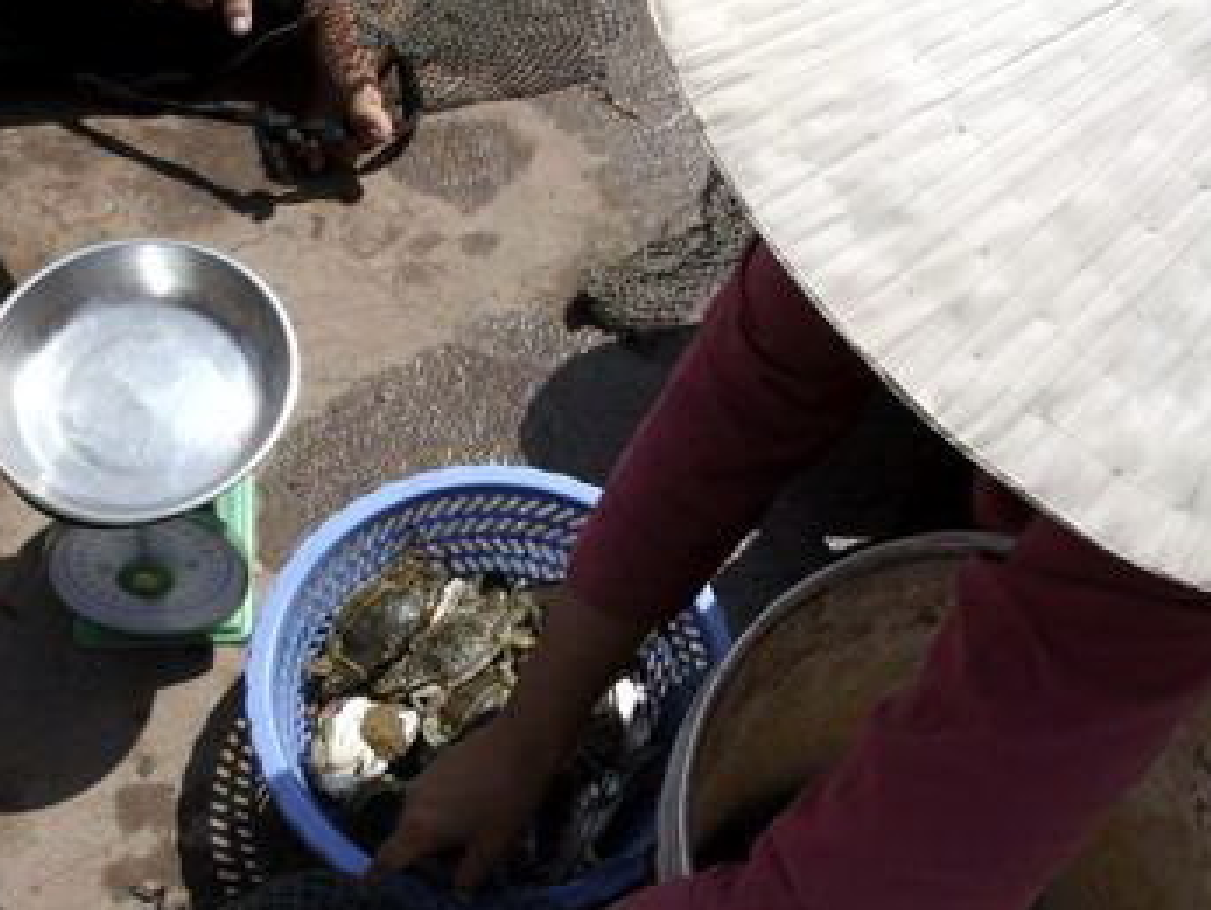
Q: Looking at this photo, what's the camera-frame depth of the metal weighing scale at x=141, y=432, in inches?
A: That's 58.0 inches.
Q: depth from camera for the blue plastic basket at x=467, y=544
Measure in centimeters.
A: Close to 155.3 centimeters.
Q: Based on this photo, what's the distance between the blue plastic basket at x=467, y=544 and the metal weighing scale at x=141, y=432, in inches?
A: It's about 10.8 inches.
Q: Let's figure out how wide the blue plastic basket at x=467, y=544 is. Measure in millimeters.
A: About 342 millimeters across.
